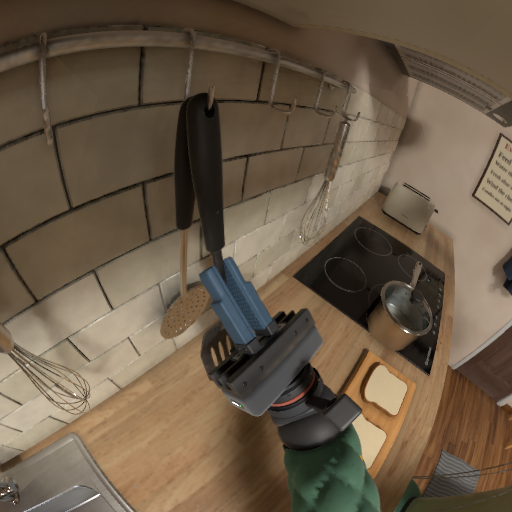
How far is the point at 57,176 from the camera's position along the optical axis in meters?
0.129

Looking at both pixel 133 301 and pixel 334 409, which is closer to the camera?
pixel 334 409

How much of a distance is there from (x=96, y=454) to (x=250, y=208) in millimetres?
544

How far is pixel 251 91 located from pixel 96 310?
0.320 meters

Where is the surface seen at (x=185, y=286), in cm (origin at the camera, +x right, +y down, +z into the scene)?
(-9.2, 4.0, 29.2)

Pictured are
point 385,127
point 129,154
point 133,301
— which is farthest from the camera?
point 385,127

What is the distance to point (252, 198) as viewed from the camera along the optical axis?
36.3cm

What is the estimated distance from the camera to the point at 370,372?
17.80 inches

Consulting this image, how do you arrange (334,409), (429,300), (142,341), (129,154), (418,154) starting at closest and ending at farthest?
(334,409), (129,154), (142,341), (429,300), (418,154)

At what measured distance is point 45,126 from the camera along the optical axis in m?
0.063

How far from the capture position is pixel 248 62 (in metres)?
0.196

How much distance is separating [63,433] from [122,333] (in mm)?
300

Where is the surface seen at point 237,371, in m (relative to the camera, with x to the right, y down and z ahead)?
(-0.015, 0.096, 0.177)

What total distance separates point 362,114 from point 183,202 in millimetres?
576

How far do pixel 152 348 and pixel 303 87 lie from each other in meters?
0.505

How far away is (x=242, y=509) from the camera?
232 mm

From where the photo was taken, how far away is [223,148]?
25.5 cm

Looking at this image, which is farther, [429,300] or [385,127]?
[385,127]

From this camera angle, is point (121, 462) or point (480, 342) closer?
point (121, 462)

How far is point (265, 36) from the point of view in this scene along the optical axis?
188 mm

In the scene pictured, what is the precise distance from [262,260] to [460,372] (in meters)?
2.273

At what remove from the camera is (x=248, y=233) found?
1.367 feet

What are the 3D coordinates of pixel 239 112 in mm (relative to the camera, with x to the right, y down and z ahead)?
(-19, -167, 236)
